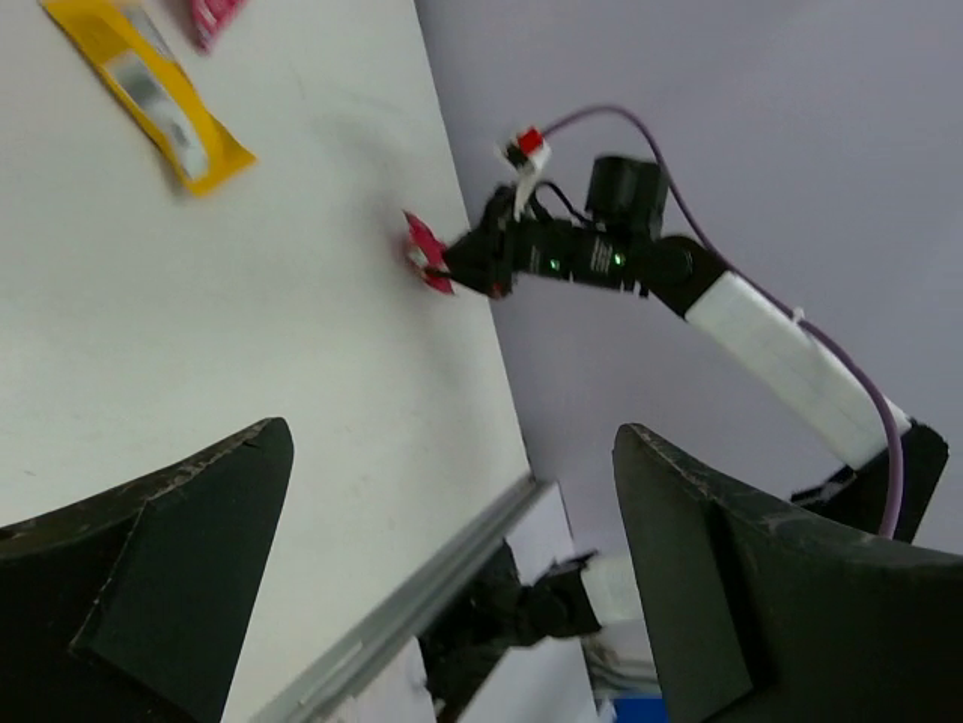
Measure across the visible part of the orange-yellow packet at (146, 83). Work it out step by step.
Actual span ≈ 4.6 cm
Edge pixels: (121, 103), (174, 61)
Span in the image = √((174 - 121)² + (103 - 61)²) = 68 px
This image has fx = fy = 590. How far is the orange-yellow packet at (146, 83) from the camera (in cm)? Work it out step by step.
Depth = focal length × actual span / span in the image = 590 × 4.6 / 68 = 39.9 cm
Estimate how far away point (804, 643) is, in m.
0.063
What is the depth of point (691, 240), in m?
0.497
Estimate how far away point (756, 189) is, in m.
0.689
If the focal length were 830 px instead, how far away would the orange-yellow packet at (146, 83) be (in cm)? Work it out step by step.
Depth = focal length × actual span / span in the image = 830 × 4.6 / 68 = 56.1 cm
